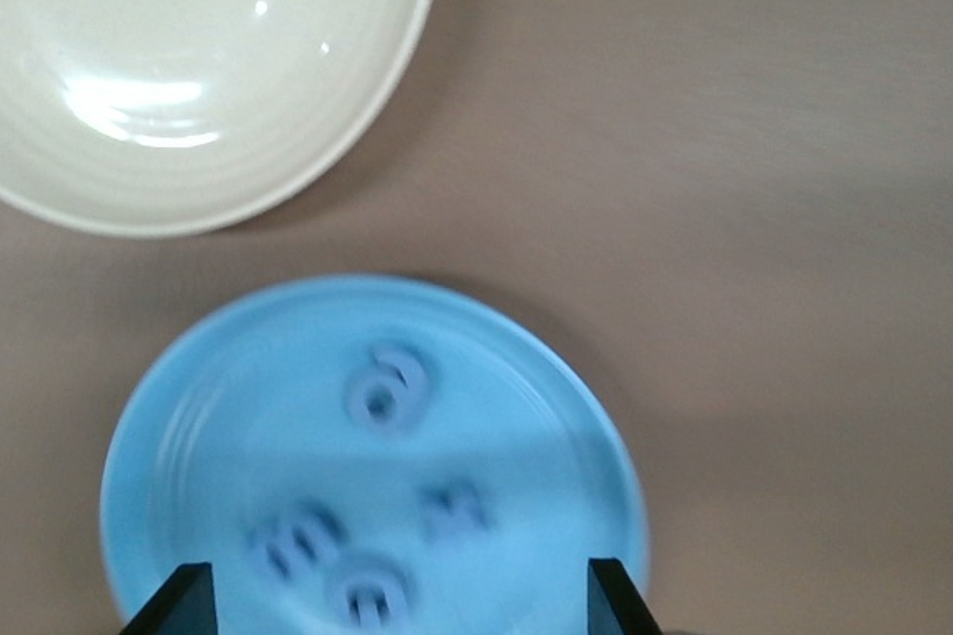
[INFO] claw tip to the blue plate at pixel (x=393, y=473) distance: 3in
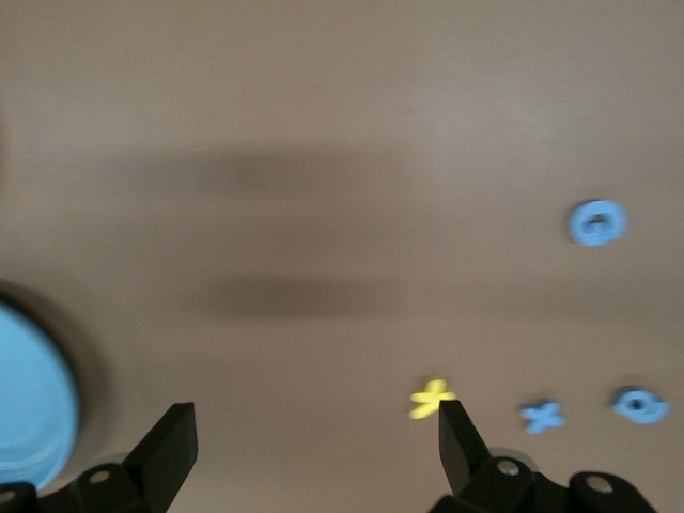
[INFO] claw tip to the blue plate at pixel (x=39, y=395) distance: 12in
